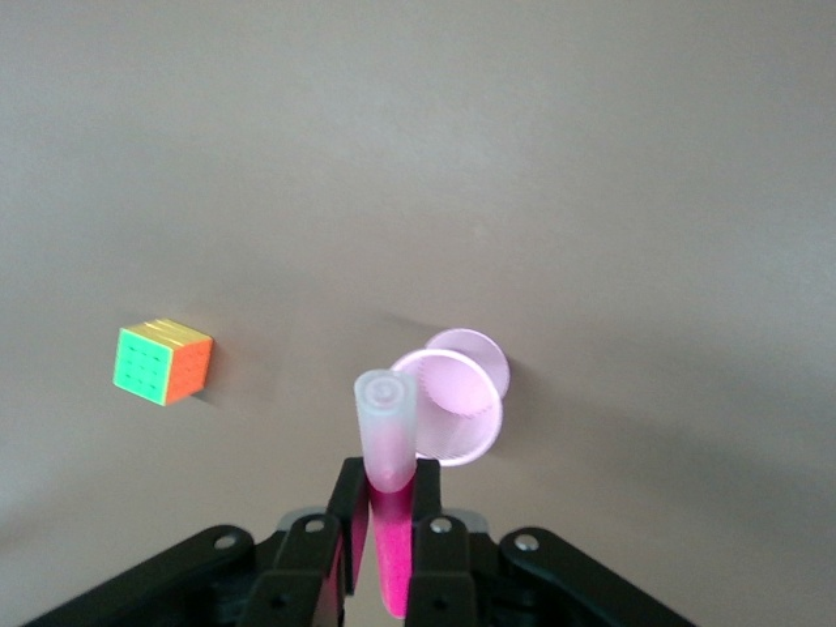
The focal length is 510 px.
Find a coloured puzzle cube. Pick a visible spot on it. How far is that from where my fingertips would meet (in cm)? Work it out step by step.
Where the fingertips would meet: at (389, 510), depth ≈ 16.4 cm
Coloured puzzle cube: at (163, 362), depth ≈ 47.5 cm
Forward = object depth - fingertip depth = 47.5 - 16.4 = 31.1 cm
Right of the fingertips ≈ -23.3 cm
Down from the fingertips ≈ -2.1 cm
Distance = √(forward² + right² + down²) = √(31.1² + (-23.3)² + (-2.1)²) = 38.9 cm
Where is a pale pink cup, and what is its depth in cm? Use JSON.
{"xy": [451, 406], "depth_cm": 46.2}
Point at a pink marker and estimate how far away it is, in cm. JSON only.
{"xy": [388, 423], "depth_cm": 13.2}
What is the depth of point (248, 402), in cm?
52.6
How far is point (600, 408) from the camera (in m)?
0.436
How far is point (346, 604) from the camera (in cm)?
53.5
